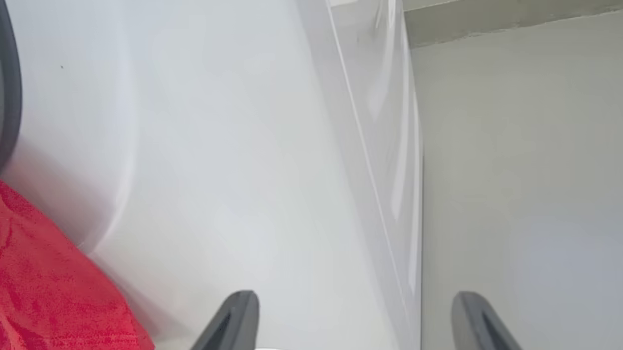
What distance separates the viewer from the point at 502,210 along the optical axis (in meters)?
0.56

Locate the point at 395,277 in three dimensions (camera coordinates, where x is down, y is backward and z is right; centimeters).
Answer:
(7.0, -32.4, 5.8)

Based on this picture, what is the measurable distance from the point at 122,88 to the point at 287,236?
10.9cm

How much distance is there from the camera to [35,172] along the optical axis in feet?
0.97

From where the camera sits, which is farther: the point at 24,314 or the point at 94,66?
the point at 24,314

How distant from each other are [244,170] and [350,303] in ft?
0.38

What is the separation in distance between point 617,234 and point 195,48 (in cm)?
47.6

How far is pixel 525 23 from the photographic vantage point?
86.7cm

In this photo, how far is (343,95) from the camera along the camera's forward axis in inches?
9.40

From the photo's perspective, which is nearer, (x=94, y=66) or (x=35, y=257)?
(x=94, y=66)

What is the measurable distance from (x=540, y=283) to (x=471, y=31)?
1.856ft

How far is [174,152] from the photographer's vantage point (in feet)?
0.79

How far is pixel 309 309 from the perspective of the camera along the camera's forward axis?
0.31 m

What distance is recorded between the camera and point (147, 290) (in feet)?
1.06

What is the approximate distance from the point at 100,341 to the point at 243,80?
21.3 centimetres

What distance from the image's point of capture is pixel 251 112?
21.9 cm

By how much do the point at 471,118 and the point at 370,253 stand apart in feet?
1.67

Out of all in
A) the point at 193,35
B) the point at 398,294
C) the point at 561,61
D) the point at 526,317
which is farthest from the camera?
the point at 561,61

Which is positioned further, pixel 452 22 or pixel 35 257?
pixel 452 22

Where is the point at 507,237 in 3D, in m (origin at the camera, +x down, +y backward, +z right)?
(0.070, -0.530, 0.221)

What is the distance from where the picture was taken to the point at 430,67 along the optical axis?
2.830 feet

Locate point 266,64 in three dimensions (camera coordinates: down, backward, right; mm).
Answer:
(-44, -203, -18)

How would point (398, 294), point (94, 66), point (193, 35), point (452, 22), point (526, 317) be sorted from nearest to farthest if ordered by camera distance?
1. point (193, 35)
2. point (94, 66)
3. point (398, 294)
4. point (526, 317)
5. point (452, 22)
